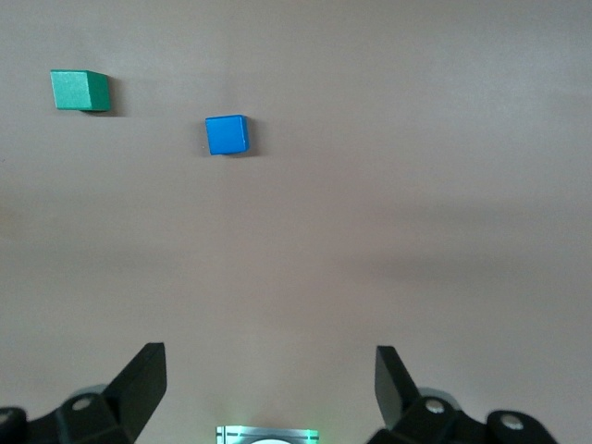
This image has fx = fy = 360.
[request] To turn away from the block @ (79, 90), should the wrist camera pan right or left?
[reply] Right
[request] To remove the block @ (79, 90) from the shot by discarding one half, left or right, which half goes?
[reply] Left
